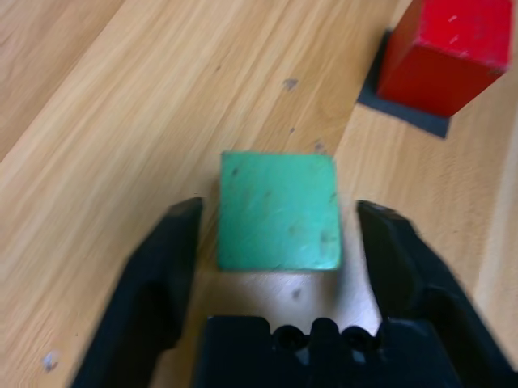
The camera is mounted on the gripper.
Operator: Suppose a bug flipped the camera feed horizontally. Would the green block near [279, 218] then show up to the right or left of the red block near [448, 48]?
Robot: right
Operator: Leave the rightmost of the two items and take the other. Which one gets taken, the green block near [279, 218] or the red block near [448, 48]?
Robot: the green block
